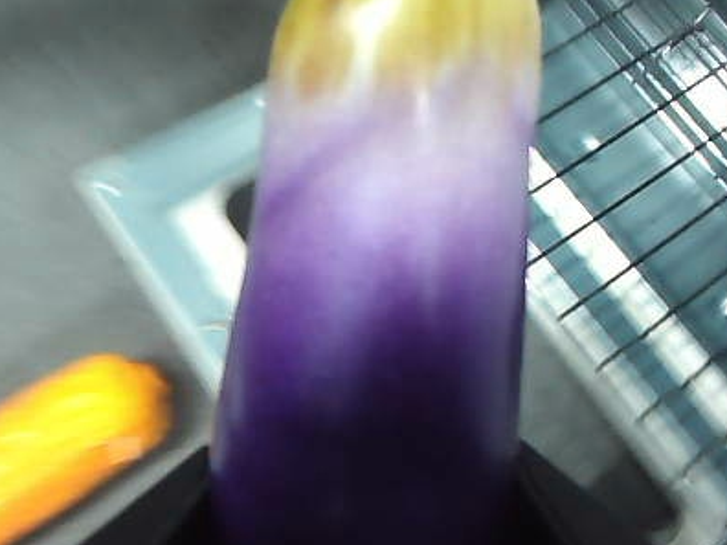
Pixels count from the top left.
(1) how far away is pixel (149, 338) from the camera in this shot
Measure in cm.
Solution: roughly 36.3 cm
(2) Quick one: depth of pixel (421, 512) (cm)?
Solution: roughly 8.7 cm
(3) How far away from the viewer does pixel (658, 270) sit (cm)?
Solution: roughly 37.4 cm
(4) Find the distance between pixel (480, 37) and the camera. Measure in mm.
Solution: roughly 92 mm
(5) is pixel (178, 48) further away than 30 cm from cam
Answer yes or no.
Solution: yes
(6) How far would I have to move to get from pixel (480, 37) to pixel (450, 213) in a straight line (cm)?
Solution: roughly 2.0 cm
